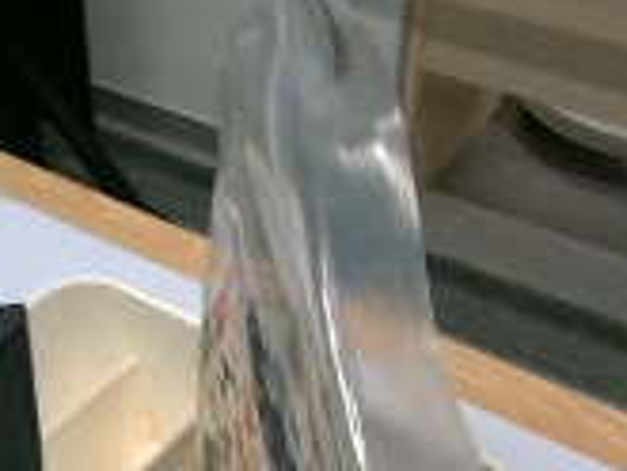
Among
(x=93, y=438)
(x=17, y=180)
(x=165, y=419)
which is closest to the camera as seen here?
(x=93, y=438)

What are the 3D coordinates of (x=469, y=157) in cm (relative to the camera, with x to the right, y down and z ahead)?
(35.2, -17.4, 188.1)

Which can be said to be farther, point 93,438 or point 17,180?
point 17,180

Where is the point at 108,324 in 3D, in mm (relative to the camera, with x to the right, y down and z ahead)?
(-96, 42, 387)

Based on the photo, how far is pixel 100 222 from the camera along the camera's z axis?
1.971 feet

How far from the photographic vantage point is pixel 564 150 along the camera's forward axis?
6.314 ft

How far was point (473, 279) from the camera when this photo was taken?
1.524m

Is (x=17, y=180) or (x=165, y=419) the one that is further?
(x=17, y=180)

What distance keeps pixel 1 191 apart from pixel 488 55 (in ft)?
3.295

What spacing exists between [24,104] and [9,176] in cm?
104.7

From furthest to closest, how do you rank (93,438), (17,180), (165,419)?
(17,180), (165,419), (93,438)

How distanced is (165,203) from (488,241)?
655 millimetres

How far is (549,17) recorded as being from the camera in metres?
1.355

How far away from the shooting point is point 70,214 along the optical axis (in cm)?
61.1

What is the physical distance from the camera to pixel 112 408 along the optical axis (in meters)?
0.375

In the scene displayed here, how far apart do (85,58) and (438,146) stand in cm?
73.3

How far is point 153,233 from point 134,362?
8.74 inches

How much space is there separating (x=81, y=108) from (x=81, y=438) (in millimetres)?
1376

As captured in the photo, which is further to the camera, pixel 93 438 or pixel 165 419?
pixel 165 419

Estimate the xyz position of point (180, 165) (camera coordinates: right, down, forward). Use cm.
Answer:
(-28.9, -15.1, 181.3)

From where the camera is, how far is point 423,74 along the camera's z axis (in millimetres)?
1541

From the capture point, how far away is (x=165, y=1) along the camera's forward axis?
1681mm

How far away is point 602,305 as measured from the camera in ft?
4.838
